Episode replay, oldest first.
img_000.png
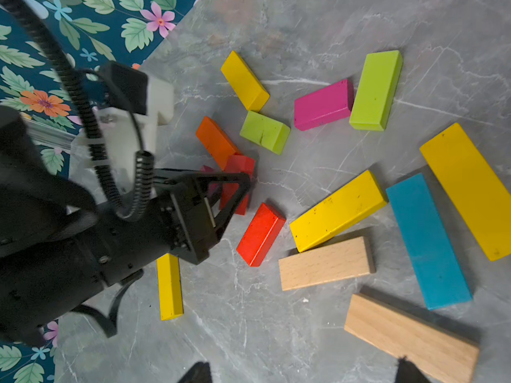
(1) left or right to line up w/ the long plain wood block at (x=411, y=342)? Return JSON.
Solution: {"value": "right"}
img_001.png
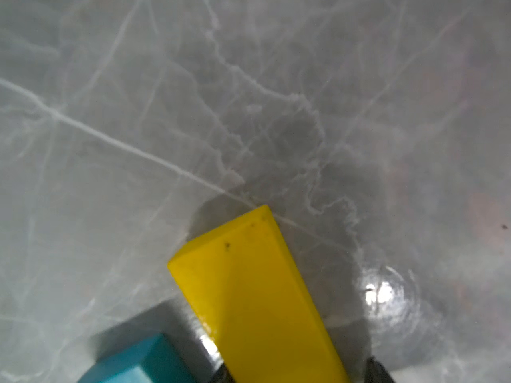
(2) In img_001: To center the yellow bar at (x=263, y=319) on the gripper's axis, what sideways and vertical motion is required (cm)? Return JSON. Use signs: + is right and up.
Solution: {"right_cm": -1, "up_cm": 3}
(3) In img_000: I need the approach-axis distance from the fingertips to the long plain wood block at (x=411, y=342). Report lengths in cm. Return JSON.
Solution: {"value_cm": 7}
